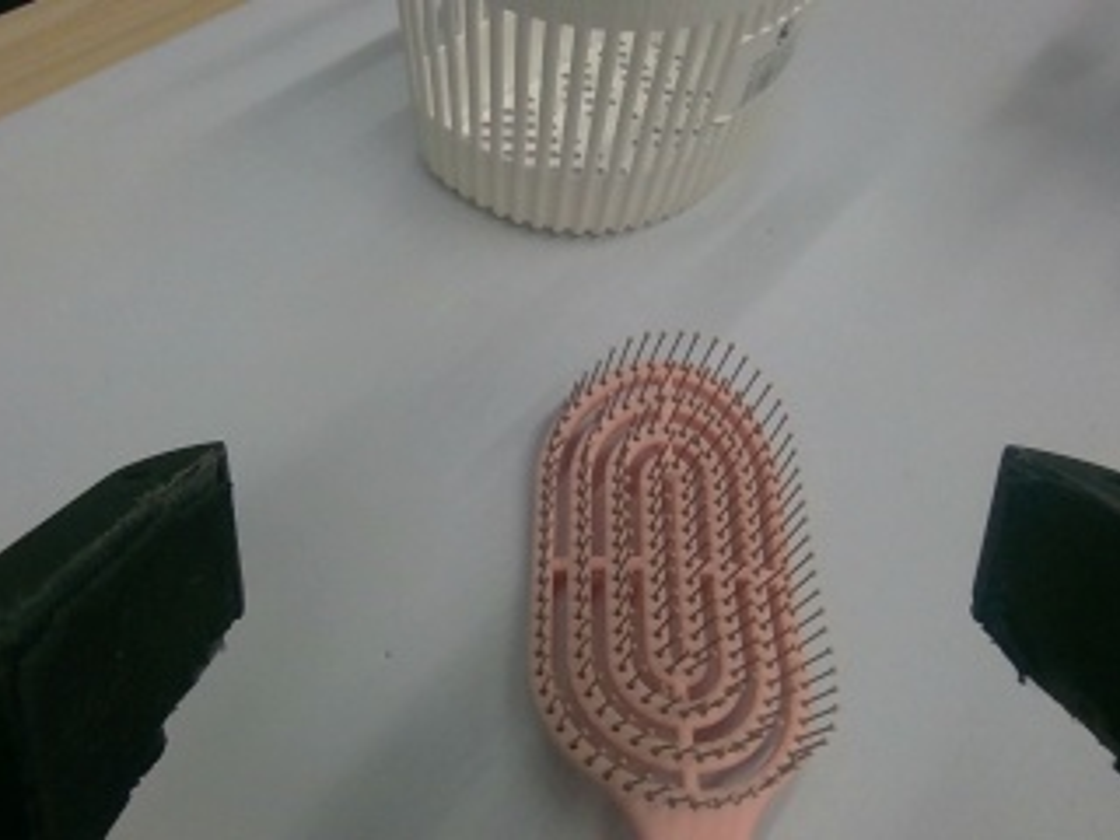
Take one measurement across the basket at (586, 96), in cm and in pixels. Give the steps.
True size ≈ 11.6 cm
Edge pixels: (418, 117), (757, 117)
Apparent size = 757 - 418 = 339 px
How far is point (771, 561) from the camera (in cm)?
20.8
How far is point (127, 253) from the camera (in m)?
0.259
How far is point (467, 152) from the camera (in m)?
0.254
